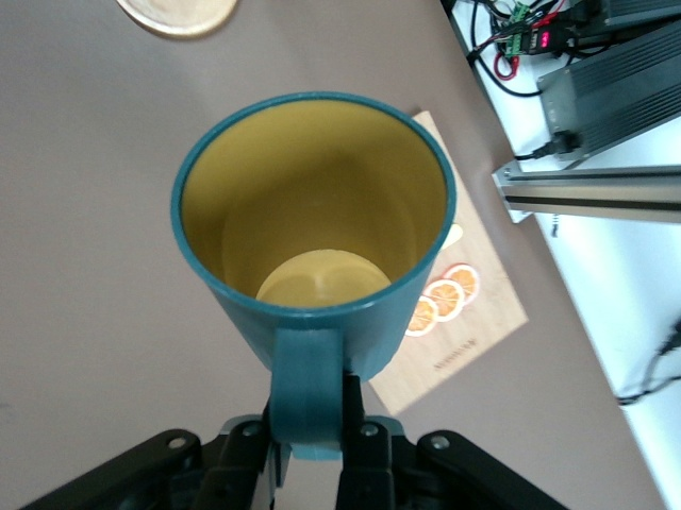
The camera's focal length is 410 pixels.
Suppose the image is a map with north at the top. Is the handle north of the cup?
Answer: no
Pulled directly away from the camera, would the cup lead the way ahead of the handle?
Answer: yes
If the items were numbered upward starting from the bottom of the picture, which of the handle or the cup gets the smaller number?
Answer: the handle
